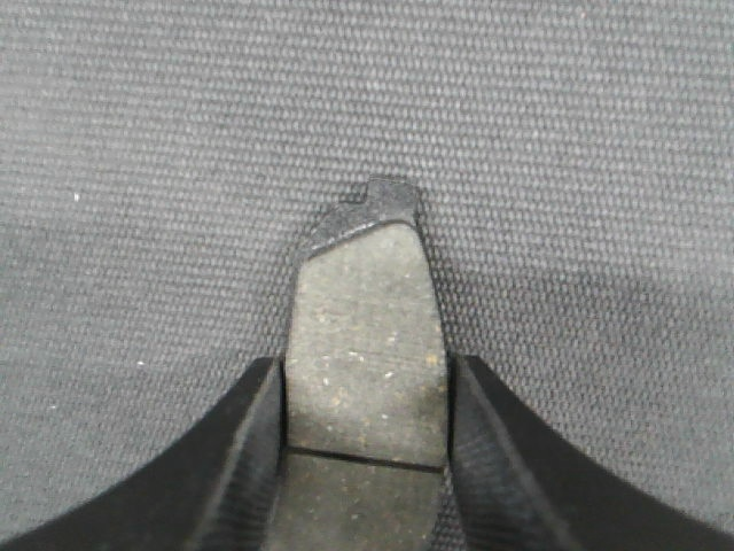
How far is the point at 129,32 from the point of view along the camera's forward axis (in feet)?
0.406

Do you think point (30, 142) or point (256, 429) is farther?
point (30, 142)

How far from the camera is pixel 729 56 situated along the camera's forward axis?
114 millimetres

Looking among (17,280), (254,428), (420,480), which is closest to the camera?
(254,428)

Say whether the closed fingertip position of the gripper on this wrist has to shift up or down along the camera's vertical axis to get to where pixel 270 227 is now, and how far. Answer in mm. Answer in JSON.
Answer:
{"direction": "up", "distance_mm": 37}

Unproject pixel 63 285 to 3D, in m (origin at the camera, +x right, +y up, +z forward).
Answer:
(-0.072, -0.007, 0.135)

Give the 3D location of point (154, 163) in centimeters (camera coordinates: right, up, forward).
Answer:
(-4.8, 2.1, 12.8)

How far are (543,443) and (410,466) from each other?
37 millimetres

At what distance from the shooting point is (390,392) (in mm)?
112

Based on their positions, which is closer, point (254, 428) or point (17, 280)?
point (254, 428)

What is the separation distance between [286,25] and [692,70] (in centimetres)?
8.4

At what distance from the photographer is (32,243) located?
0.134 m

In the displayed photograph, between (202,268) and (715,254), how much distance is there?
11.2 cm

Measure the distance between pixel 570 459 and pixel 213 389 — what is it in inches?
3.42

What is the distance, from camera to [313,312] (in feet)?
0.363

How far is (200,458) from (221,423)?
1.0 cm

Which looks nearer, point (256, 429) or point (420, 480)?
point (256, 429)

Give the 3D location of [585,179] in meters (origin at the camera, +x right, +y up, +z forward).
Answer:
(0.046, 0.016, 0.121)

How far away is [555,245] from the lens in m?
0.123

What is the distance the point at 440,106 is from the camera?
0.396ft

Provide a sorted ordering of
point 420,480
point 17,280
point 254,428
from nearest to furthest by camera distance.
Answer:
1. point 254,428
2. point 420,480
3. point 17,280

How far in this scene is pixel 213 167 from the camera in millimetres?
127

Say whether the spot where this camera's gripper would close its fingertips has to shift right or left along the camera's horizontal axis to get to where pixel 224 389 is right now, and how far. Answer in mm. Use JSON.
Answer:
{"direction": "left", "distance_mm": 34}

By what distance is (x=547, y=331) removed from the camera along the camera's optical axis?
127 millimetres

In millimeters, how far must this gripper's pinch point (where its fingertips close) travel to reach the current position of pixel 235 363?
35

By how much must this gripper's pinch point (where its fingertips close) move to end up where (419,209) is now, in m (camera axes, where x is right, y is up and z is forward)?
(0.012, 0.040, 0.004)

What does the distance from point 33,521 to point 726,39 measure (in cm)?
19.7
